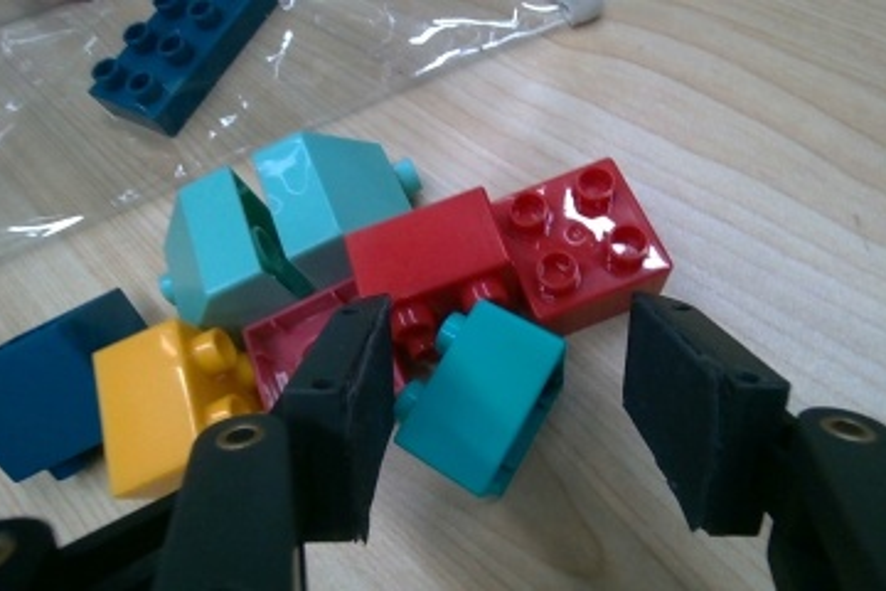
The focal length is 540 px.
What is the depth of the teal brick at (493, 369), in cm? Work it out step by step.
Real size ≈ 3.2 cm
Opposite edges: (437, 468), (524, 316)
Size in pixels = sqrt((524 - 437)^2 + (468 - 316)^2) = 175 px
Depth = focal length * real size / size in pixels = 540 * 3.2 / 175 = 9.9 cm
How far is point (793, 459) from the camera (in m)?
0.064
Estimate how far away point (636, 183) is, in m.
0.142
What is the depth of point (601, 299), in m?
0.117
